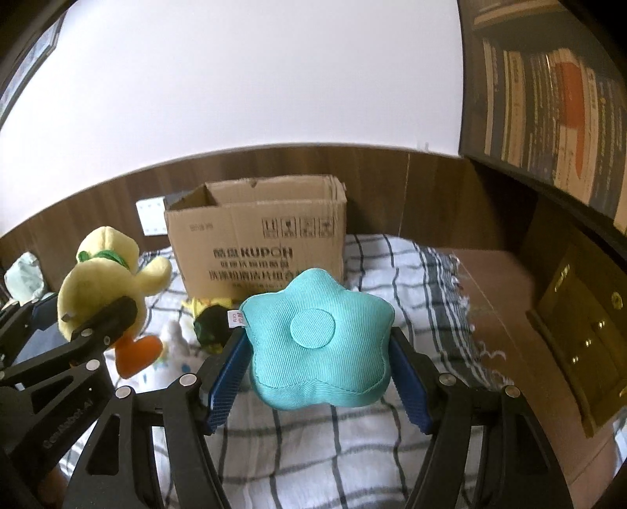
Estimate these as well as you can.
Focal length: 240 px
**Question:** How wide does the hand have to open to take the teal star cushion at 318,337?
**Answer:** about 6.1 cm

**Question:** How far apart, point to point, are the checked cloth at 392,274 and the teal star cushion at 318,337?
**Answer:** about 31.4 cm

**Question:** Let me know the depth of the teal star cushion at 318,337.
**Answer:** about 10.0 cm

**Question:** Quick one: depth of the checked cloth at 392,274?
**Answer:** about 38.7 cm

